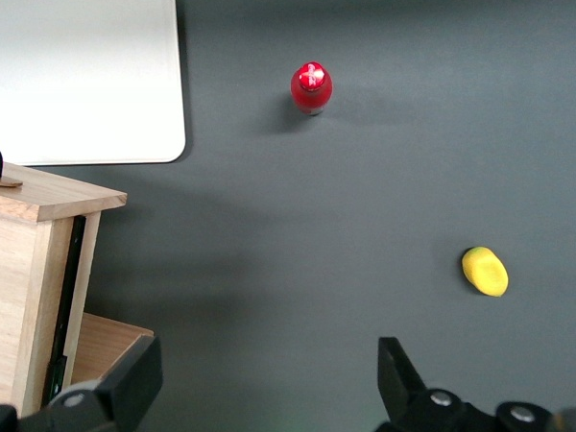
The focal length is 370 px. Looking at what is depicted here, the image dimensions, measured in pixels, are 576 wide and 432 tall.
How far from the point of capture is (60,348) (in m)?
0.387

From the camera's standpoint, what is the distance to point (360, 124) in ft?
1.869

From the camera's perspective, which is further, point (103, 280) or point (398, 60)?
point (103, 280)

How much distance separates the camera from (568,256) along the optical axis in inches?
23.41

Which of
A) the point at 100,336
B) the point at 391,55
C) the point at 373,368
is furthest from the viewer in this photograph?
the point at 373,368

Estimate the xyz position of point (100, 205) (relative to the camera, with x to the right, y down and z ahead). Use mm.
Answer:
(-194, -10, 380)

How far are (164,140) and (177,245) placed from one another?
0.562ft

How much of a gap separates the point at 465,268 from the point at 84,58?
67.5cm

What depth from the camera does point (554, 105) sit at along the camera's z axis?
1.815 feet

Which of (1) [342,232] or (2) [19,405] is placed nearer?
(2) [19,405]

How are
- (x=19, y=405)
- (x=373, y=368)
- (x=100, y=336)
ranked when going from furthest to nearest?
(x=373, y=368)
(x=100, y=336)
(x=19, y=405)

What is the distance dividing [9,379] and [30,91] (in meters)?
0.434

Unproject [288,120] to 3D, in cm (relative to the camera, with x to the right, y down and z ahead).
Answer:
(0.1, -14.8, 57.3)

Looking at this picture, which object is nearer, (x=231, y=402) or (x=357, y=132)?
(x=357, y=132)

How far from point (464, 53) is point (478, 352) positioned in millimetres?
490

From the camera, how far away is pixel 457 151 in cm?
57.1

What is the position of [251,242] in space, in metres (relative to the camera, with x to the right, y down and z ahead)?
(-0.061, 0.044, 0.611)

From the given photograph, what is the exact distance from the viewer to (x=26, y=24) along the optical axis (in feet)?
1.835

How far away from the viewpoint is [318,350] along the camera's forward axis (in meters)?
0.642

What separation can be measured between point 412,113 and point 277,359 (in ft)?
1.530

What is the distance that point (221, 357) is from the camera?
65.2 centimetres

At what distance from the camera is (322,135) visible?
57.6cm

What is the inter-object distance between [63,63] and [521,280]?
81.0cm
